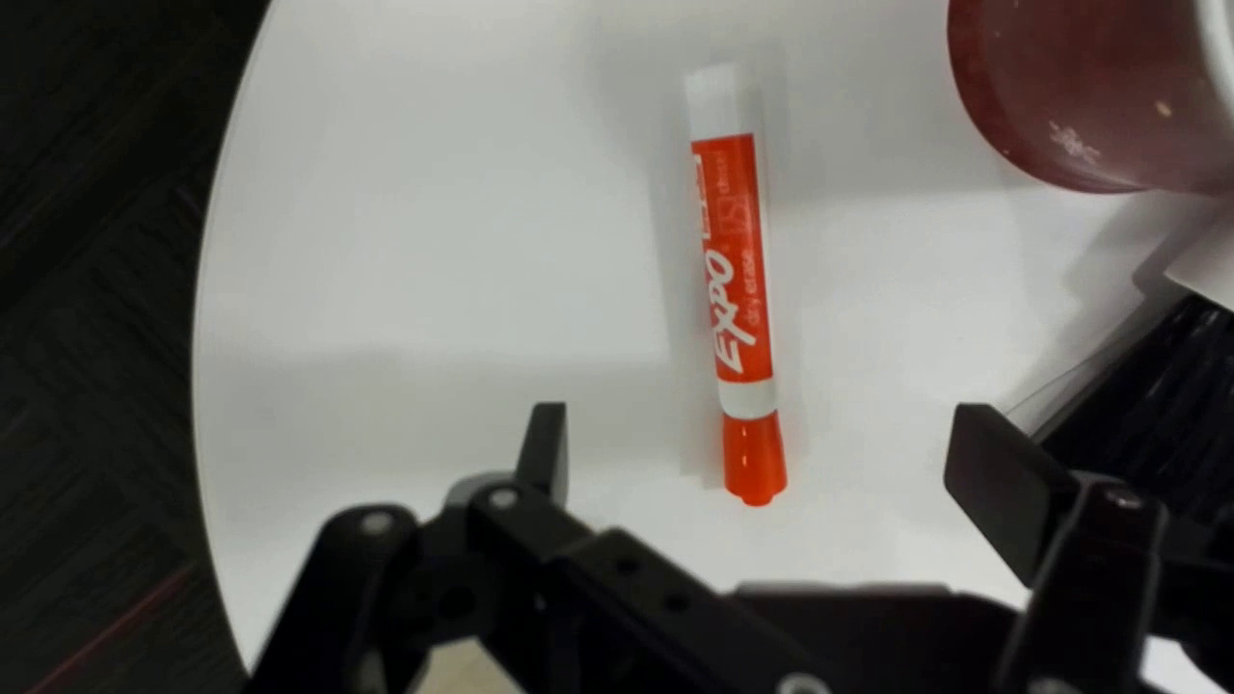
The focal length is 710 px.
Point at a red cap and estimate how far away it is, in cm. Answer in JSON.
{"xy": [755, 458], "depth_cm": 20.9}
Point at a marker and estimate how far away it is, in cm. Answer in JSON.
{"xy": [736, 280], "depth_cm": 19.3}
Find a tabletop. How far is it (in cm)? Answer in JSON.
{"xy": [435, 241], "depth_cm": 19.9}
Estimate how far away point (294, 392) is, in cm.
20.9
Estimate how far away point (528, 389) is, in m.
0.213
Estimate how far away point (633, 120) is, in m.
0.192
